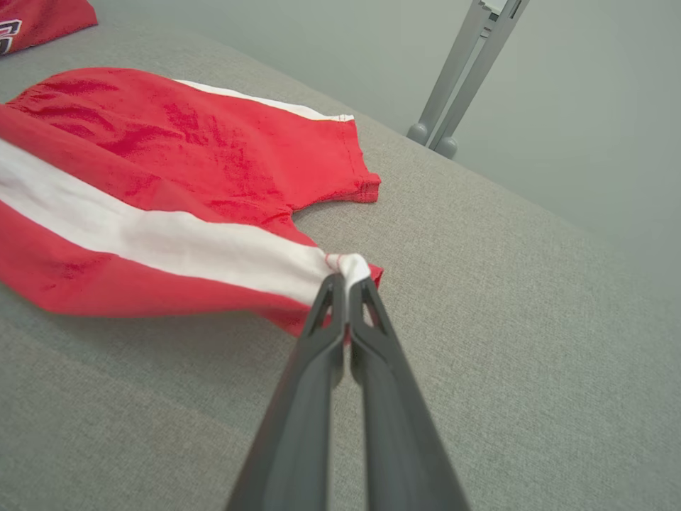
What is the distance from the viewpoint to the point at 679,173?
1.965 feet

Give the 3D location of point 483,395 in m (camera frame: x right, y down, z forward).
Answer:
(0.106, 0.104, 0.260)

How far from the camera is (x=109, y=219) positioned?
190 mm

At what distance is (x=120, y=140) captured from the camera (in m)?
0.28

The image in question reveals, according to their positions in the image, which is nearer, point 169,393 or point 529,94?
point 169,393

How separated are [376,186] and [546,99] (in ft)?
1.56

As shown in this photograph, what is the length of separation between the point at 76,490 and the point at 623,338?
17.70 inches

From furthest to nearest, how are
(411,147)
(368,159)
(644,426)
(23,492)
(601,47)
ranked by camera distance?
(601,47), (411,147), (368,159), (644,426), (23,492)

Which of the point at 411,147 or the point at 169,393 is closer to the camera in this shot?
the point at 169,393

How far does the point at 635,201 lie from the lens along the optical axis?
660 millimetres

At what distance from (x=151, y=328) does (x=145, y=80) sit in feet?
0.77

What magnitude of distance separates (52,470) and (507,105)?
30.64 inches

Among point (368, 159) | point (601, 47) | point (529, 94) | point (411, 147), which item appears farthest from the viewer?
point (529, 94)

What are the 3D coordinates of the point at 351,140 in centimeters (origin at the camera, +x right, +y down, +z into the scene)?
(1.2, -12.7, 38.9)

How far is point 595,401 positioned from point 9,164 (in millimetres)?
441

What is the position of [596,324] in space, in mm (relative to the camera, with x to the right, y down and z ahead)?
(247, 67, 337)

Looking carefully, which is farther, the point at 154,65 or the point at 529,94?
the point at 529,94

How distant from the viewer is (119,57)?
39.1 cm

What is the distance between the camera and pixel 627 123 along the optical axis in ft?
1.93

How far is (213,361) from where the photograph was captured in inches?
8.94

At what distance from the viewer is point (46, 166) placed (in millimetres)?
194

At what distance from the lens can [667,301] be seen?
40.3 centimetres

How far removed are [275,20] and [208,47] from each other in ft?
1.11
